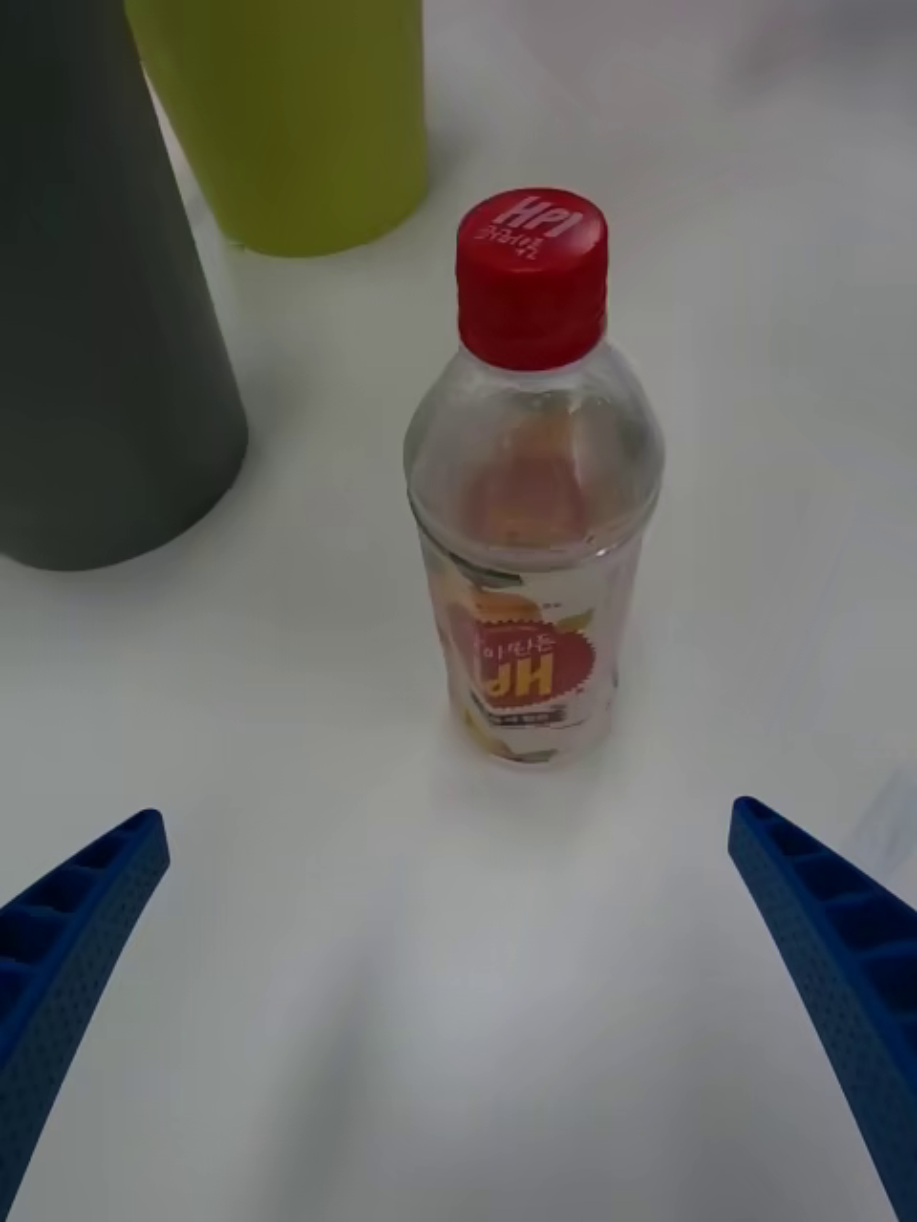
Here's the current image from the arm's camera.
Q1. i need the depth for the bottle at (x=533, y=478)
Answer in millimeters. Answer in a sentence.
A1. The distance between the lens and the bottle at (x=533, y=478) is 173 millimeters.

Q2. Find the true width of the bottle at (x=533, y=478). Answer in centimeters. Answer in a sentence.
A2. The bottle at (x=533, y=478) has a width of 6.6 centimeters.

